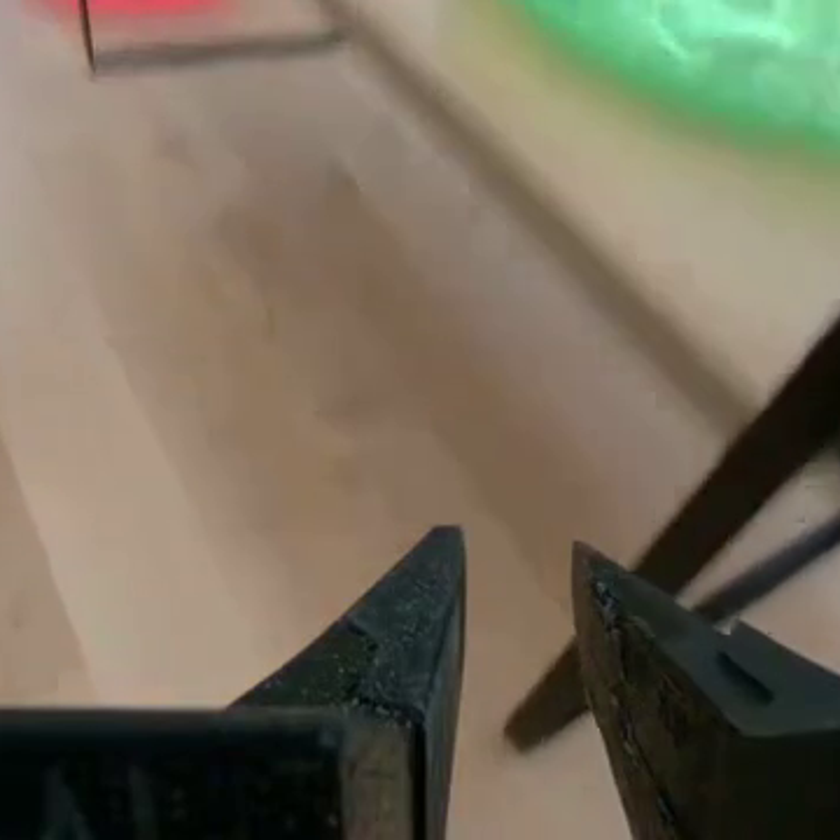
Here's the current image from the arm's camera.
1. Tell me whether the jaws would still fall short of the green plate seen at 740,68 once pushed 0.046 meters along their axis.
yes
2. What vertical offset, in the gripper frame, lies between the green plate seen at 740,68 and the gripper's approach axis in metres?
up 0.071 meters
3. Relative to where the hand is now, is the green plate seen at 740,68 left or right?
right
